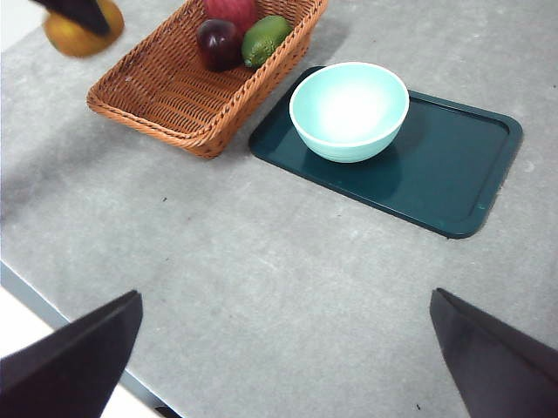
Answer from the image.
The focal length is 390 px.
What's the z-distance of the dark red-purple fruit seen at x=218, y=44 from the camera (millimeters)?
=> Estimated at 491 millimeters.
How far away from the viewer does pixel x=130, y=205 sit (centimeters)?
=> The camera is 44.4 centimeters from pixel x=130, y=205.
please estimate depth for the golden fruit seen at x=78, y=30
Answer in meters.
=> It's 0.306 meters away.
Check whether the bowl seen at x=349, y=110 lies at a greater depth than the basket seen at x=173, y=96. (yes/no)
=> No.
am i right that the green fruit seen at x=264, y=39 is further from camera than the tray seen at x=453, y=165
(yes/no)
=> Yes.
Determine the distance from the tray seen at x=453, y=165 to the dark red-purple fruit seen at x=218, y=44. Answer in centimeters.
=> Somewhere around 31.4 centimeters.
